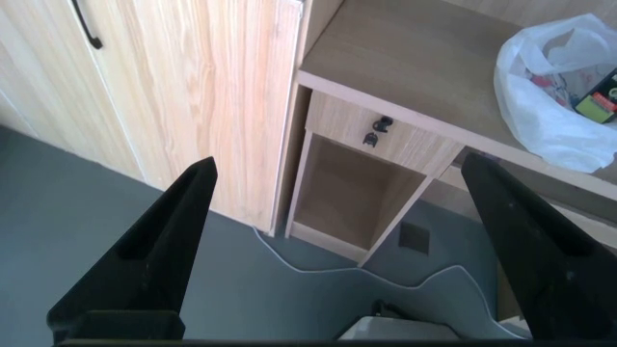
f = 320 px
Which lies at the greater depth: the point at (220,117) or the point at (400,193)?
the point at (400,193)

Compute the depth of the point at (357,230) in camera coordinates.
104.8 centimeters

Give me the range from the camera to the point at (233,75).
60.3 centimeters

